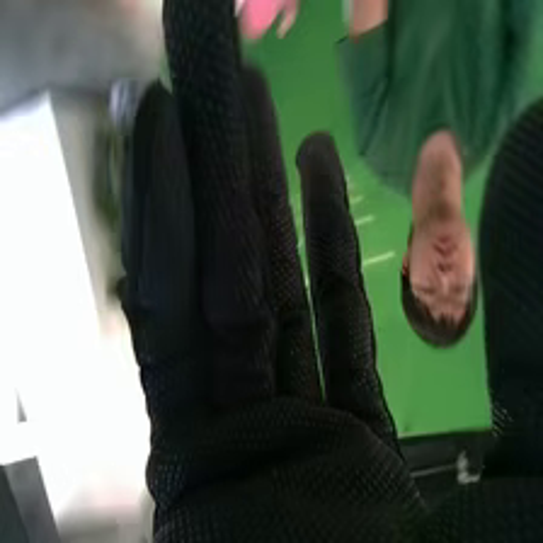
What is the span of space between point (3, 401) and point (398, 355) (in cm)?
372.3

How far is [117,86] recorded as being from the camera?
259.0cm

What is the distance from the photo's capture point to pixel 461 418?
1.442 meters

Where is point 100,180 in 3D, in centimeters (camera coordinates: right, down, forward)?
(-177.8, -51.1, 278.2)

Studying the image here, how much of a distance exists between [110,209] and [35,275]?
0.736 meters

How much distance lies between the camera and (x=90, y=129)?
8.856 feet

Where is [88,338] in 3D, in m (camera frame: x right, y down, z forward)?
(-1.827, 0.381, 2.670)

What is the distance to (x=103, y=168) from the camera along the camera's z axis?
281.5 centimetres

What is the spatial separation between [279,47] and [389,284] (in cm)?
82.5

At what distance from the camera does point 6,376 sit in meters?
2.755

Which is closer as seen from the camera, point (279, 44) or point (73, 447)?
point (279, 44)

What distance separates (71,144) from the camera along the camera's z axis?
2.516 meters

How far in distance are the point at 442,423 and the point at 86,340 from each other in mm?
3015

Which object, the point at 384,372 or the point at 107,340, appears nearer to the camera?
the point at 384,372

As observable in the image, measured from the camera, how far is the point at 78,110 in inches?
101.67

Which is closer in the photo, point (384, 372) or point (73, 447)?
point (384, 372)

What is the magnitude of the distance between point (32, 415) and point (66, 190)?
4.658ft

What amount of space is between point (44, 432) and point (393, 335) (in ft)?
11.159

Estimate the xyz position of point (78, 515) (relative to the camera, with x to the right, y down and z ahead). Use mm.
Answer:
(-2116, 1497, 2935)

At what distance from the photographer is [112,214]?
289.2 cm

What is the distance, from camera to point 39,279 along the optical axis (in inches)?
102.86
